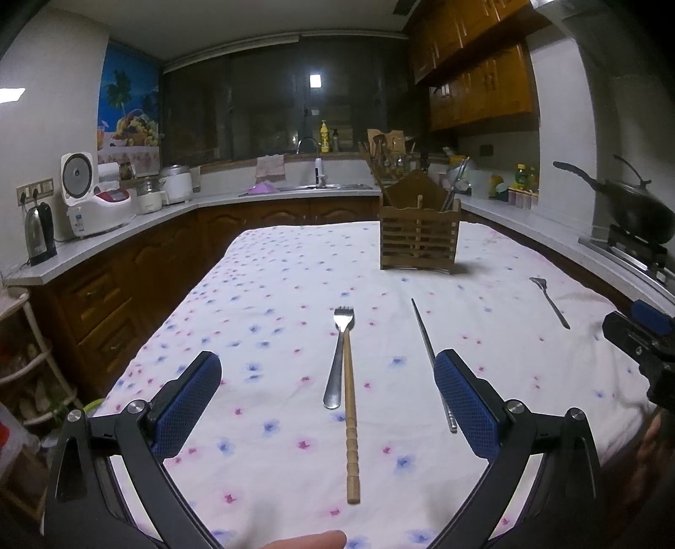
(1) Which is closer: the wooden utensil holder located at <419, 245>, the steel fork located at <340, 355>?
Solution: Pretty sure it's the steel fork.
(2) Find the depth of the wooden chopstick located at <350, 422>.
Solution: That's 0.182 metres.
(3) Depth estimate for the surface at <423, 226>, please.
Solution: It's about 0.425 metres away.
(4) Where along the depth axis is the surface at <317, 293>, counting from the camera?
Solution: 0.390 metres.
